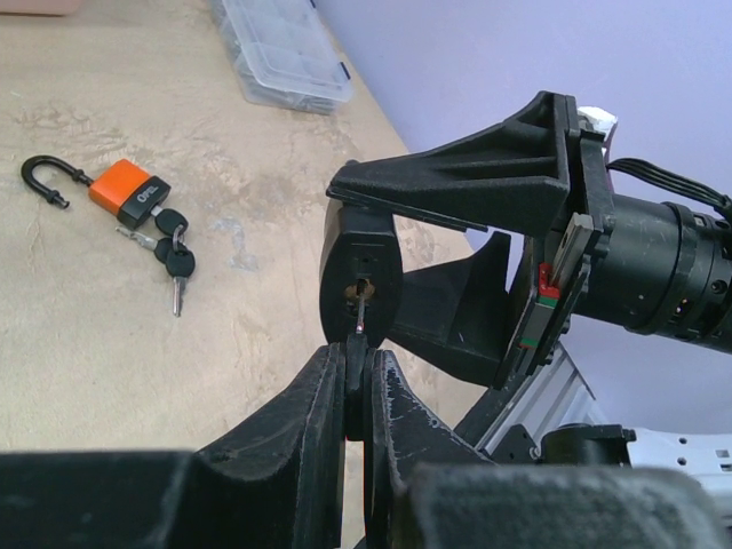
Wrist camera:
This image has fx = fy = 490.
What's nearer the camera in this picture, the surface at (463, 180) or the surface at (275, 345)?

That would be the surface at (463, 180).

What's the depth to the surface at (456, 108)?

It's roughly 0.694m from the lens.

What is the depth value of the surface at (62, 102)?

Roughly 0.400m.

Which sits in front relative to the camera, the surface at (241, 216) or the surface at (711, 174)?

That's the surface at (241, 216).

